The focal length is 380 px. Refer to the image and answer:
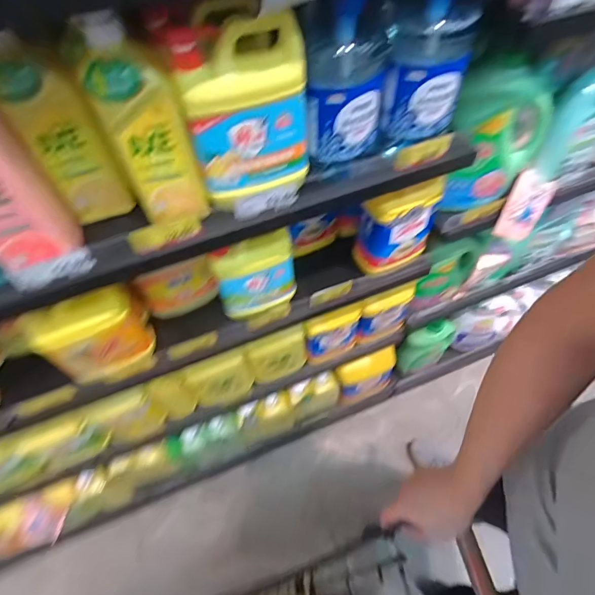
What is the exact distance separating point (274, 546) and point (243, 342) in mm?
834

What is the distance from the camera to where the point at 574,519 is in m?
0.353

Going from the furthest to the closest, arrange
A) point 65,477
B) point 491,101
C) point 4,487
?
point 65,477
point 4,487
point 491,101

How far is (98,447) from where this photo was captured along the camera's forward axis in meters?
0.968

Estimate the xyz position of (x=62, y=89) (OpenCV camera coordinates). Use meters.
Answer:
(-0.262, -0.231, 0.422)

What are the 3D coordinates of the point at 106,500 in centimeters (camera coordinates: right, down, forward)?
(-59.8, 63.6, 118.8)

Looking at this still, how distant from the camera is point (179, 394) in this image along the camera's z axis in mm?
971

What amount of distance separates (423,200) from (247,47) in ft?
1.377

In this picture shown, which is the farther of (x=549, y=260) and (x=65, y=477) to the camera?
(x=549, y=260)

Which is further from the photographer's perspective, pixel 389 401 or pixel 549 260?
pixel 389 401

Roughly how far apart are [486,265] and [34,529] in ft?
4.788

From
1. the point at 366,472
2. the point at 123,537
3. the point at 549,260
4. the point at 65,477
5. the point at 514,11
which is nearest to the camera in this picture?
the point at 514,11

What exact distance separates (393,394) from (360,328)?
0.551m

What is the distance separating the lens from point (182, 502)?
1303 millimetres

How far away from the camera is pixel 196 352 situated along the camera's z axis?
78.1 centimetres

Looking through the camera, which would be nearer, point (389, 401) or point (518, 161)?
point (518, 161)

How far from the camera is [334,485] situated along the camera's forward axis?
137.7 centimetres

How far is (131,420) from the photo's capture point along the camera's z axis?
958 mm

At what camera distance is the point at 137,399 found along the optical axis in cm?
89.9

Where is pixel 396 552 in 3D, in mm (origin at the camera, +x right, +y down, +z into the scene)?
(142, 367, 545)

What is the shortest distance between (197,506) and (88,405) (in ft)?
2.287

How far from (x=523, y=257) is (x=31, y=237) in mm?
1240

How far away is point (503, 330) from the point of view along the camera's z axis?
136.2cm
